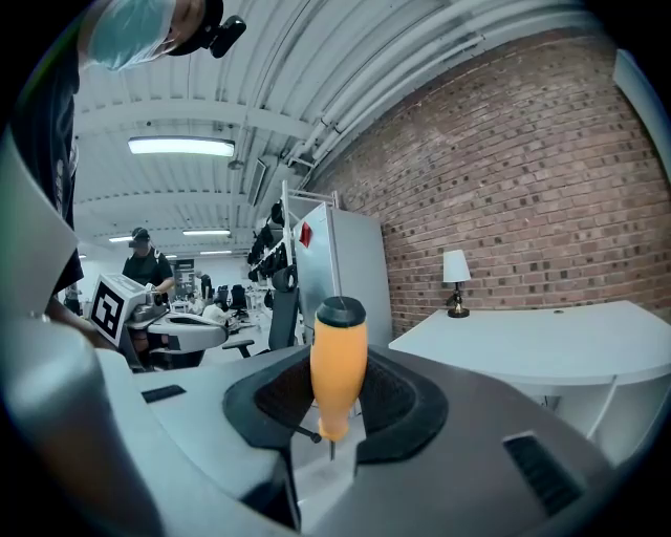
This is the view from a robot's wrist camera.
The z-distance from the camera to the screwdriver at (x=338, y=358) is 7.3 centimetres.
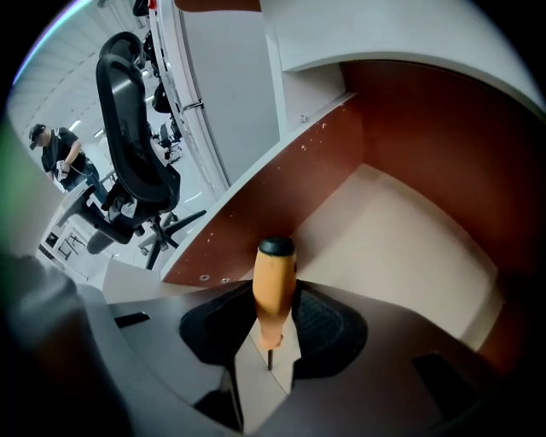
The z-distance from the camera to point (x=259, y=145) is 48.0 centimetres.
